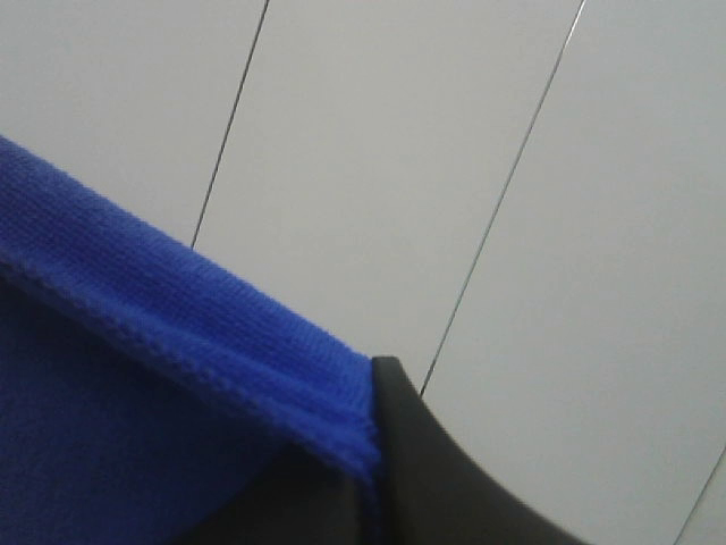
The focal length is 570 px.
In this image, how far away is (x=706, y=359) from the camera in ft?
2.143

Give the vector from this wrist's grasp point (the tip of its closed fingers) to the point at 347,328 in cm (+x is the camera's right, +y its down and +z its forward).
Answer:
(-1.9, 6.2, 57.6)

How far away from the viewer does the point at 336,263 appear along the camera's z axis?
0.673 meters

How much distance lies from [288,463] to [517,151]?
585 mm

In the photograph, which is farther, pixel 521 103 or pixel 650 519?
pixel 650 519

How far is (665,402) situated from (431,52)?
483mm

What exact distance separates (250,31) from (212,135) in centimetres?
11.6

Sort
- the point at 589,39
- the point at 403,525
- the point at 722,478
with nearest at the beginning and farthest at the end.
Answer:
the point at 403,525
the point at 589,39
the point at 722,478

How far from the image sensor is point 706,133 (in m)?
0.596

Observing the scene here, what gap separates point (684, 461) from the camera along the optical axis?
68.9cm

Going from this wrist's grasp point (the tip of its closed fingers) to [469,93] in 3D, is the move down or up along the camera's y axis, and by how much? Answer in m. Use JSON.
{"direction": "up", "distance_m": 0.201}

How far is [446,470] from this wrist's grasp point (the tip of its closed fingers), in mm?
46

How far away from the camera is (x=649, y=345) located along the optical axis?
25.82 inches

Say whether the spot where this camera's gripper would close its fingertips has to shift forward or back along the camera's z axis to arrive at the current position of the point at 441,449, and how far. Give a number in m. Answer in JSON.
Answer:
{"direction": "back", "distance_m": 0.038}

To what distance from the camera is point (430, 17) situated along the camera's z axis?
1.939ft

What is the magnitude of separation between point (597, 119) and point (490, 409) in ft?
1.170

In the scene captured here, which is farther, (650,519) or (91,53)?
(650,519)

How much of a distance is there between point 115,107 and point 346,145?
25.4 cm

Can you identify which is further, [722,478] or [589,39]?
[722,478]

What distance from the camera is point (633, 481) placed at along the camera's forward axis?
70.2 centimetres

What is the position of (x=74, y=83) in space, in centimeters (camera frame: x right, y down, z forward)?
(-31.1, -18.3, 61.8)

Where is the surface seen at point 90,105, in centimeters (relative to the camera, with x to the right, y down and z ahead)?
(-29.7, -16.1, 62.3)

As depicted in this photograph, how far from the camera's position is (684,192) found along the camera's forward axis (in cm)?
61.3

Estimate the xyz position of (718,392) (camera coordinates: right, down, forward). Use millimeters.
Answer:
(410, 161, 662)

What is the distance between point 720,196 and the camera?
0.610 metres

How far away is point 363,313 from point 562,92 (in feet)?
1.089

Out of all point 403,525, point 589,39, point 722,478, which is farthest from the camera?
point 722,478
